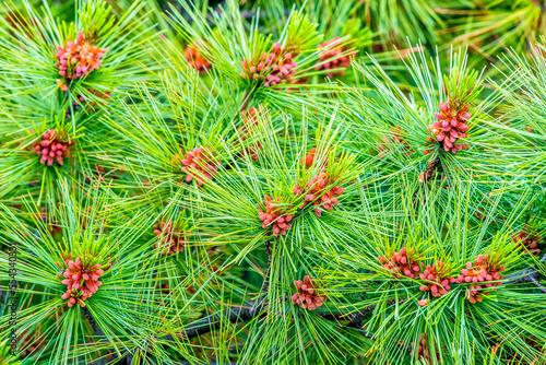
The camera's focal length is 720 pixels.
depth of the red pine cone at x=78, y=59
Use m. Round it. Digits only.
0.45

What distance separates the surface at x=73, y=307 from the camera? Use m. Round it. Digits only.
0.42

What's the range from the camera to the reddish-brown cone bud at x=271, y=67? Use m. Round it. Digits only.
0.45

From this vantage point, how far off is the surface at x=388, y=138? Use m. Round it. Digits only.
0.44

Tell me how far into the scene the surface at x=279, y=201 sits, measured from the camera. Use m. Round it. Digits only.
0.40

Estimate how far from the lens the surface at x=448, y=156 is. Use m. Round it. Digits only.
0.42

